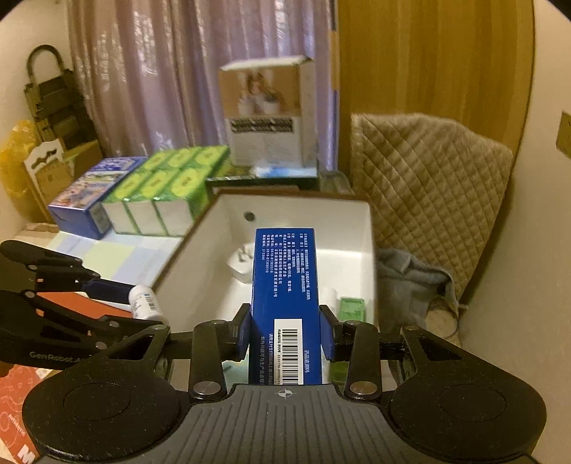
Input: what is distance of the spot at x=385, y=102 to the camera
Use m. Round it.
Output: around 0.50 metres
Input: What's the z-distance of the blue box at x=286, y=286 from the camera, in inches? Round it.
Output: around 5 inches
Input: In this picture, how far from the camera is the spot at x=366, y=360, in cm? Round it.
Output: around 7 centimetres
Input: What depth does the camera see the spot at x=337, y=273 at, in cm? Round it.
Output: around 43 centimetres
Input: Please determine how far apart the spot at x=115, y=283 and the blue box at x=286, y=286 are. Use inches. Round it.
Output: around 6 inches
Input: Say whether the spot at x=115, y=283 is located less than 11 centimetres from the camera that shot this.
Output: no
